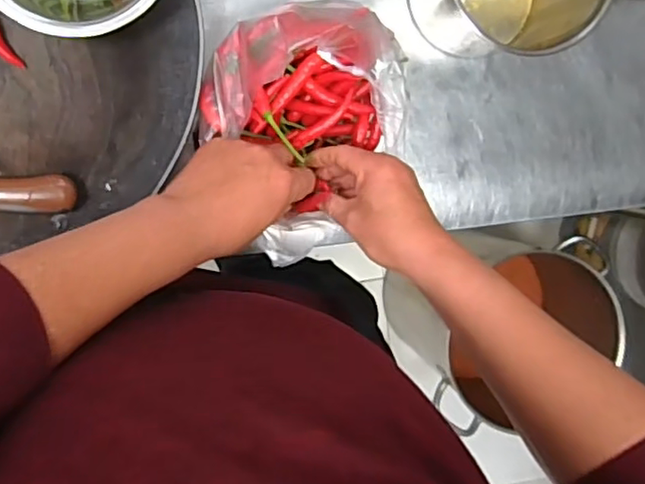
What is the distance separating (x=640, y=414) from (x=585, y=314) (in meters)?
0.961

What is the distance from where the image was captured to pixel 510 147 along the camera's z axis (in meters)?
0.654

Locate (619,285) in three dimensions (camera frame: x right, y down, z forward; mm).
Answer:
(605, 78, 1347)

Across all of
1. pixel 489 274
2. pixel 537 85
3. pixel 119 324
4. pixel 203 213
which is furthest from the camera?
pixel 537 85

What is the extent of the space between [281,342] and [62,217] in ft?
0.798

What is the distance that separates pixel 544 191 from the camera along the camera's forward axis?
672 millimetres

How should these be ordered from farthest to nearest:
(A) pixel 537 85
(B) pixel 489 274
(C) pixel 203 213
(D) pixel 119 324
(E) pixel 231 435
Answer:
(A) pixel 537 85
(B) pixel 489 274
(C) pixel 203 213
(D) pixel 119 324
(E) pixel 231 435

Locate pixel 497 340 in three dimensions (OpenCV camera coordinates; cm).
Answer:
(11.3, 6.3, 42.6)

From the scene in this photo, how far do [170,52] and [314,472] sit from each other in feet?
1.131

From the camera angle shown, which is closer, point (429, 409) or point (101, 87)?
point (429, 409)

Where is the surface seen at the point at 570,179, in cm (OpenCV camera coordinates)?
(26.4, -7.3, 67.9)

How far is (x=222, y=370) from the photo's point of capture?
308 mm

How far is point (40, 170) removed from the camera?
45.6cm

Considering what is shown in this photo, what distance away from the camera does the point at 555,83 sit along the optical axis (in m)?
0.656

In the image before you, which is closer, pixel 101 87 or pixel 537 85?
pixel 101 87

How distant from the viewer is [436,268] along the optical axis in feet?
1.445

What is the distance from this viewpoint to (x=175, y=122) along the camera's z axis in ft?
1.569

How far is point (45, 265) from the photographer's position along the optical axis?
0.308 meters

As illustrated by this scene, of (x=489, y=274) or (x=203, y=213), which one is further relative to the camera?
(x=489, y=274)

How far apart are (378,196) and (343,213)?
0.129 feet

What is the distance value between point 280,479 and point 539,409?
0.219 meters

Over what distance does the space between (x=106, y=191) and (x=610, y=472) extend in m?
0.401

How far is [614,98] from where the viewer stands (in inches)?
26.63
